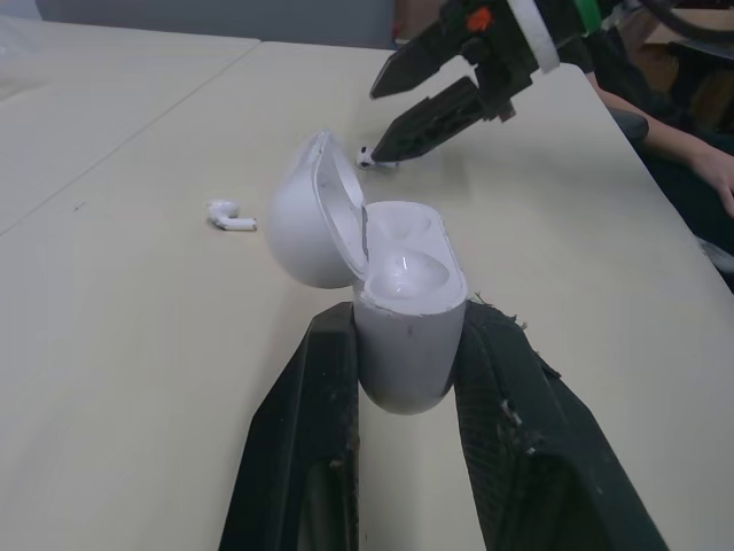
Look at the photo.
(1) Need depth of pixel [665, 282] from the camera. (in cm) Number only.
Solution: 24.1
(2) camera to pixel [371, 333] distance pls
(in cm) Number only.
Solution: 7.9
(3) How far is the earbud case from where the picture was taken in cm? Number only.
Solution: 7.5
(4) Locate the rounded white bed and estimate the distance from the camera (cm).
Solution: rounded white bed not found
